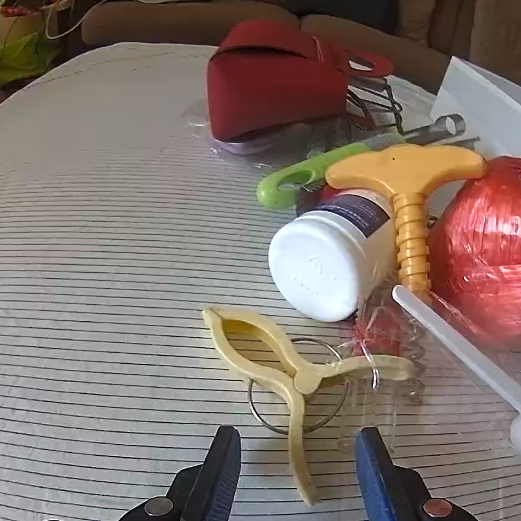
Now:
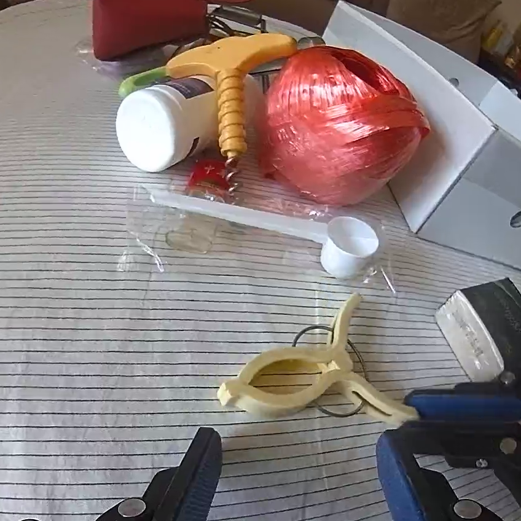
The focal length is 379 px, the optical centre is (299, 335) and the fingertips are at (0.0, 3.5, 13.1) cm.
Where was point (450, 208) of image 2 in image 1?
out of view
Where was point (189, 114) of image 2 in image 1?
[372, 261]
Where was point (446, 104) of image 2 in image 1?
out of view
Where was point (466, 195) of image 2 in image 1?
out of view
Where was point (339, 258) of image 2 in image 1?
out of view
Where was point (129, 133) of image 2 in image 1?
[292, 273]
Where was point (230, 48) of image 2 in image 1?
[407, 161]
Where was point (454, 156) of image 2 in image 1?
out of view
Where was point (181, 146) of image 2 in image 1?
[361, 297]
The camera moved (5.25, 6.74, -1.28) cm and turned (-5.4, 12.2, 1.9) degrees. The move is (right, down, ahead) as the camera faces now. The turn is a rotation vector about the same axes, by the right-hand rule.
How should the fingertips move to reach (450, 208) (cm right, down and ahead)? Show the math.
Match in image 1: out of view, so can't triangulate
Depth ≈ 23.5 cm
Right of the camera ≈ 10.4 cm
Down from the camera ≈ -8.7 cm
From the fingertips = (right, down, depth) - fingertips = (10.4, -8.7, 23.5) - (0.0, 3.5, 13.1) = (10.4, -12.2, 10.4) cm
Between the fingers? no
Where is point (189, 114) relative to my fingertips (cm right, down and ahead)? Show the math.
Match in image 1: (372, 261)
Lens distortion: too large to triangulate
Depth ≈ 16.4 cm
Right of the camera ≈ -5.6 cm
Down from the camera ≈ -11.2 cm
From the fingertips = (right, down, depth) - fingertips = (-5.6, -11.2, 16.4) - (0.0, 3.5, 13.1) = (-5.6, -14.7, 3.3) cm
Between the fingers? no
